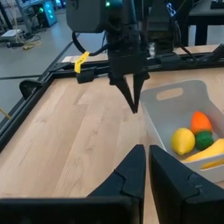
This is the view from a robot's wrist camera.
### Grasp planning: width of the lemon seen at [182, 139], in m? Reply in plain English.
Around 0.044 m, I'd say.

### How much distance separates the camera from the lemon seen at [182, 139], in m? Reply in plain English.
I'd estimate 0.364 m.

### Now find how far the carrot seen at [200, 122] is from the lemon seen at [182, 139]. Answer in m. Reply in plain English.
About 0.055 m, straight-line.

